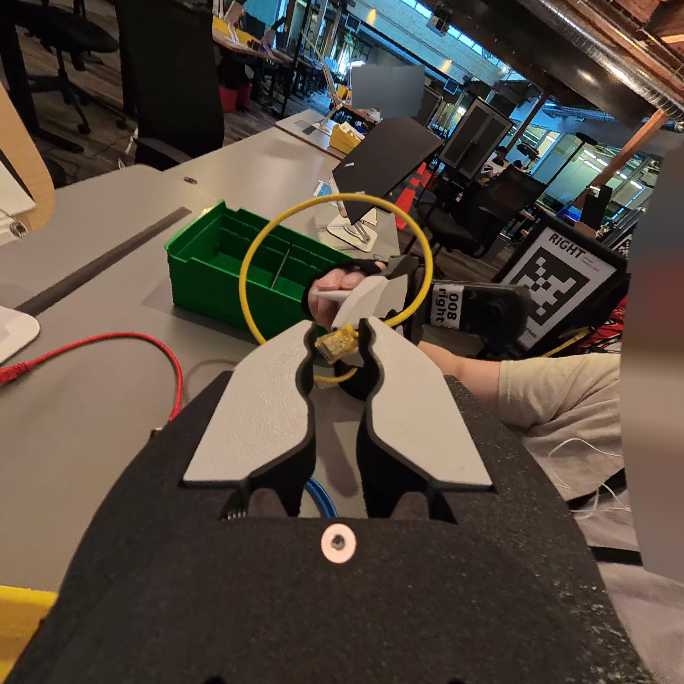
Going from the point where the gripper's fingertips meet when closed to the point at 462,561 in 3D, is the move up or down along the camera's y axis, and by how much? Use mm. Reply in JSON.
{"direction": "down", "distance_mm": 45}

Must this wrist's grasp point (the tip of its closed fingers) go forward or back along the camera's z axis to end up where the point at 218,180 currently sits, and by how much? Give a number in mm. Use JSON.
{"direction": "forward", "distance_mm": 741}

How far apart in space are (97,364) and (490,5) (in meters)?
6.895

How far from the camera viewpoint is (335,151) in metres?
1.769

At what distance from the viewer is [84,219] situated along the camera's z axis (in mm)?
491

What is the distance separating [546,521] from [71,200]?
2.469ft

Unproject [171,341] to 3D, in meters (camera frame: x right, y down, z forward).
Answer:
(-0.238, -0.001, 0.401)

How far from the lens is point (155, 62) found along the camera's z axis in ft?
3.385

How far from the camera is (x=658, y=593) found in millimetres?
265

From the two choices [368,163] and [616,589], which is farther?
[368,163]

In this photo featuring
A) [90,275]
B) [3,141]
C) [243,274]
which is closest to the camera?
[243,274]

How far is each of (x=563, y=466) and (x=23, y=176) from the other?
687 mm

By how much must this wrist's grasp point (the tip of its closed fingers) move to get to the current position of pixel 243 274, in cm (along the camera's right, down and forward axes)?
(-7.3, -4.3, 7.3)

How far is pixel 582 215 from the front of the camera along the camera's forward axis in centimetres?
247.0

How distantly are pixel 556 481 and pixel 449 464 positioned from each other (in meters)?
0.439

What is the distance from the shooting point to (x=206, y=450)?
0.224ft

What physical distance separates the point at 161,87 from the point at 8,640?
1.519 metres

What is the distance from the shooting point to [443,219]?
2.382 m

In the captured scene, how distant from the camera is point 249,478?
0.206 ft

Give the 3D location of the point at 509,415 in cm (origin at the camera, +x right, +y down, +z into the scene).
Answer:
(26.5, 11.6, 45.3)

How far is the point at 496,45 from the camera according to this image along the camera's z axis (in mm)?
4891

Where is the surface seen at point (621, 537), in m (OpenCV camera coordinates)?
(0.298, 0.208, 0.305)

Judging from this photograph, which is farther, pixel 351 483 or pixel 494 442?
pixel 351 483

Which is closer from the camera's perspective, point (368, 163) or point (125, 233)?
point (125, 233)

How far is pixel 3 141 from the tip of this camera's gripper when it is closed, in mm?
353

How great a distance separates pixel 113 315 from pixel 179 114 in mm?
1234

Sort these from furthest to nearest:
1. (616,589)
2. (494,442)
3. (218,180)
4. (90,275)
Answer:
(218,180) > (90,275) > (616,589) > (494,442)
